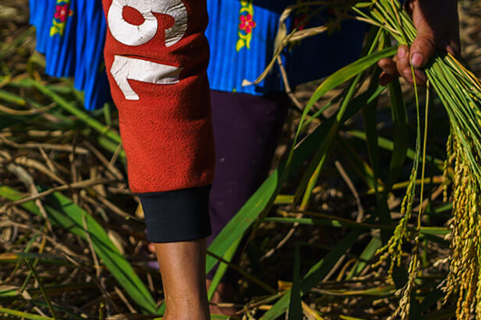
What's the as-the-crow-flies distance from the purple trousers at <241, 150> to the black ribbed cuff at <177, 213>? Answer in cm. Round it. 31
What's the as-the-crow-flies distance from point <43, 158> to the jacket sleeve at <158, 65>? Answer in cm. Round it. 72
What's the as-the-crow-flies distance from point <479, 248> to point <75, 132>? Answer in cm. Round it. 73
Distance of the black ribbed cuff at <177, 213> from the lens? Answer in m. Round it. 1.42
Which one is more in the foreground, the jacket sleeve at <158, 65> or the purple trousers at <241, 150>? jacket sleeve
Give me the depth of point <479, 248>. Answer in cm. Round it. 153
